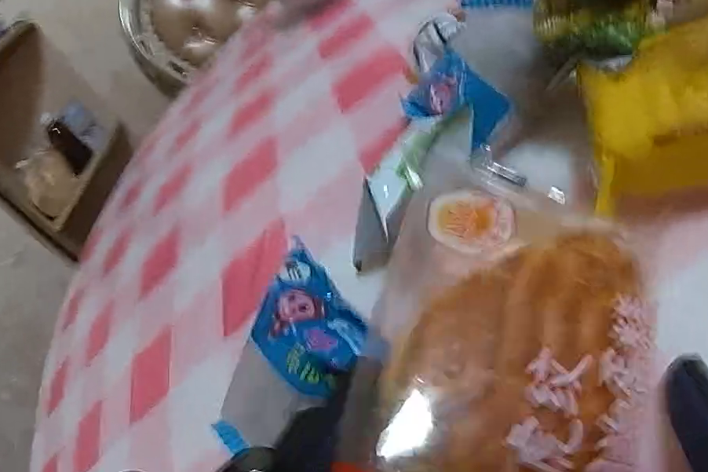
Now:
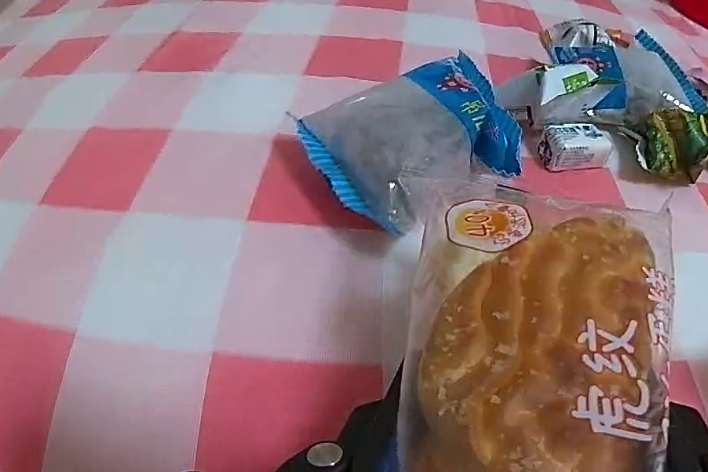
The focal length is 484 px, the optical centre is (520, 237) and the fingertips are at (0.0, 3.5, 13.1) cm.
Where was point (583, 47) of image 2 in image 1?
[432, 66]
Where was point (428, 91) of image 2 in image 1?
[265, 353]
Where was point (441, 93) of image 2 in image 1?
[272, 351]
